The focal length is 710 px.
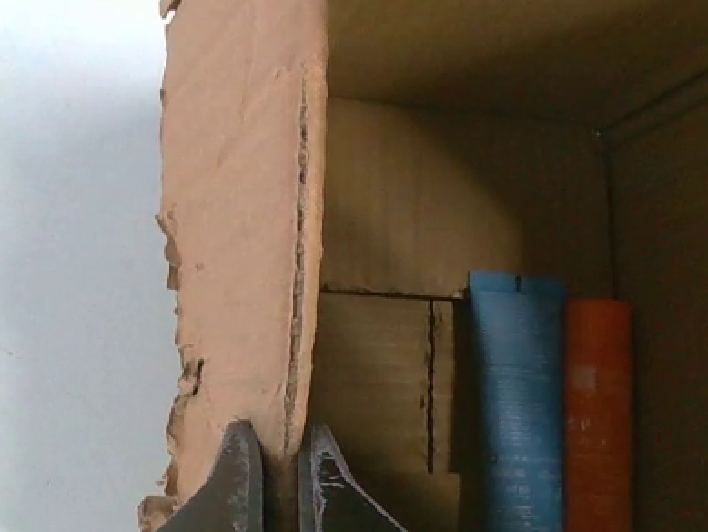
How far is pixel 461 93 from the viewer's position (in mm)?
315

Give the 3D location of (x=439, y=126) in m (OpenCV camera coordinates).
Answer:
(0.037, -0.061, 0.326)

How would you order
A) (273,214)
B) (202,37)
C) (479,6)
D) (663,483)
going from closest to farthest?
(273,214), (202,37), (479,6), (663,483)

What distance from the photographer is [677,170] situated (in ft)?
0.989

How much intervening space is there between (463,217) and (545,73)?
66 mm

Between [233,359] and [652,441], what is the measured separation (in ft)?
0.727

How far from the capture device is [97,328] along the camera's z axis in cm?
28.6

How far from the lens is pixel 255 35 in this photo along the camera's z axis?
0.504 ft

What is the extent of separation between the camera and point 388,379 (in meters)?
0.297

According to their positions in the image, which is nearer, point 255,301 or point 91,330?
point 255,301

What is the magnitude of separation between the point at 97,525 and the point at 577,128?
10.89 inches

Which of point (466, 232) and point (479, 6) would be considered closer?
point (479, 6)

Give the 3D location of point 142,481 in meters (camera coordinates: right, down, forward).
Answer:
(-0.087, 0.089, 0.278)

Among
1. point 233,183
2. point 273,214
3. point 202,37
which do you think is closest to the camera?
point 273,214

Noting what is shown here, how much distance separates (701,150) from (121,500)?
0.885 ft

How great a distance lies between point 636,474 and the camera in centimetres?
30.7

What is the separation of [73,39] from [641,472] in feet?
1.015

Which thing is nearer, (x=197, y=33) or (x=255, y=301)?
(x=255, y=301)

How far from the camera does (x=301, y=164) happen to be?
0.413 feet

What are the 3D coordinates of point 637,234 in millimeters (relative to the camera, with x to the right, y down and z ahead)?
(123, -13, 320)

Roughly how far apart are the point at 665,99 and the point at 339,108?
0.134 meters

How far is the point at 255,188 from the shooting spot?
0.144 m

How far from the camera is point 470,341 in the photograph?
30.8cm
